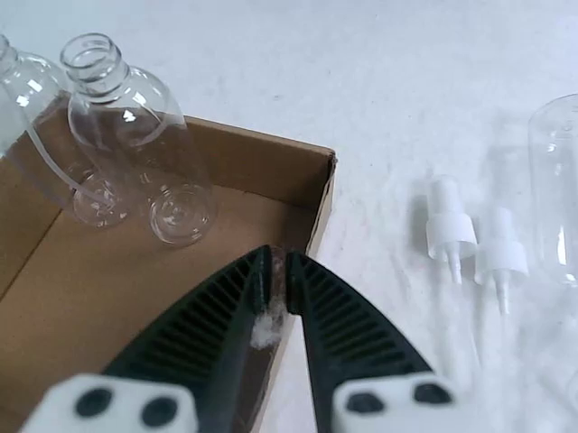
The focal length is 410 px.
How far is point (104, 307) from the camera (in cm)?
21.3
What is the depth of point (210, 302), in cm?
11.0
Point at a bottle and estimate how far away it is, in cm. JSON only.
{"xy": [127, 121], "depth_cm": 15.3}
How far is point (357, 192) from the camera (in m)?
0.24
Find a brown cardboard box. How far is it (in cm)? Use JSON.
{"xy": [83, 288], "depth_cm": 22.0}
